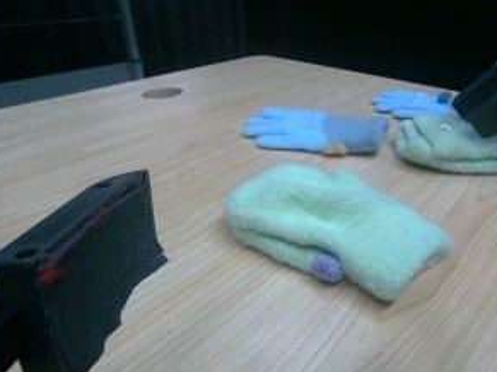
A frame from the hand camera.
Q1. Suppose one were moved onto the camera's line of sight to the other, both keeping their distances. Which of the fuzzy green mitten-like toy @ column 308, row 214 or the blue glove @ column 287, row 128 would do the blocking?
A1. the fuzzy green mitten-like toy

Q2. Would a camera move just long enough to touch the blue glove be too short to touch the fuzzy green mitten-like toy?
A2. no

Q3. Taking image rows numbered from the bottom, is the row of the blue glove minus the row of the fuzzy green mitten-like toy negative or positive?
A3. positive

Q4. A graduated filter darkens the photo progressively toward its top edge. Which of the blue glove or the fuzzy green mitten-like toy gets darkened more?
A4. the blue glove

